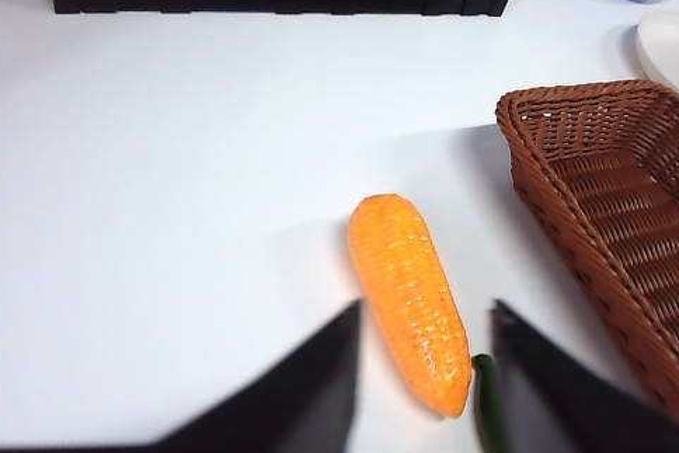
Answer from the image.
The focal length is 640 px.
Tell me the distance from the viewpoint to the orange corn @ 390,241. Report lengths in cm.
Somewhere near 36.0 cm.
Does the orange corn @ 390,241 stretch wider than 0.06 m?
no
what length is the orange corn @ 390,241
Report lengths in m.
around 0.132 m
